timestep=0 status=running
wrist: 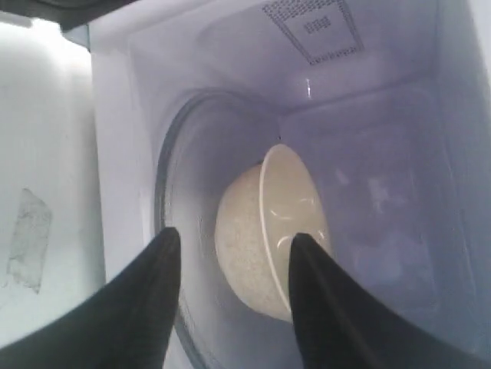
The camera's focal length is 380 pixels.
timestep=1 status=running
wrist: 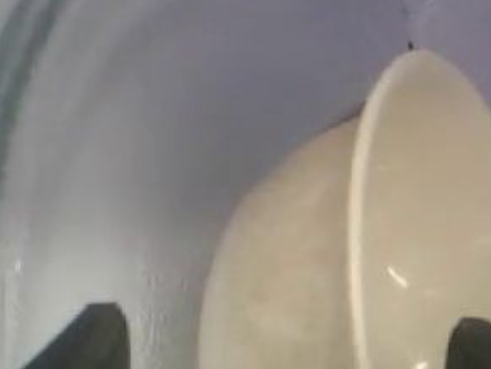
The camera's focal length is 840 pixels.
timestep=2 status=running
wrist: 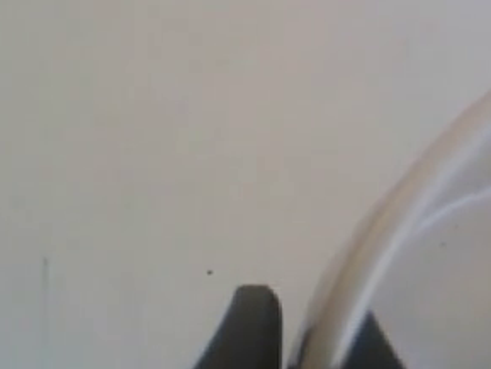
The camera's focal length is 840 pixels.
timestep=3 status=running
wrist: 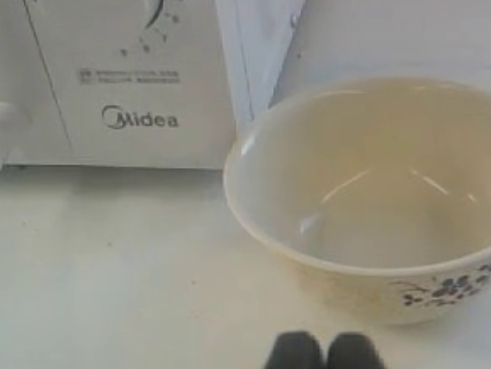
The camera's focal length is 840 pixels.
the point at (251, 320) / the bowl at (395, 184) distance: 92 millimetres
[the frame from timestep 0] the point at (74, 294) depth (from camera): 214 millimetres
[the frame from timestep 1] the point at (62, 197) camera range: 181 millimetres
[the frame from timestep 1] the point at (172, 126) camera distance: 216 millimetres
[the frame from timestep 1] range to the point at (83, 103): 192 millimetres
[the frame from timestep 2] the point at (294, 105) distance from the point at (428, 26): 33 millimetres
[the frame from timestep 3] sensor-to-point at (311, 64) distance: 487 millimetres
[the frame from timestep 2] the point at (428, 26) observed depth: 171 millimetres
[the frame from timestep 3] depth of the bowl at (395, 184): 369 millimetres
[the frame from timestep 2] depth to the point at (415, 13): 171 millimetres
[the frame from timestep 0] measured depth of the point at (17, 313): 184 millimetres
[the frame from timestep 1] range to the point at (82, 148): 188 millimetres
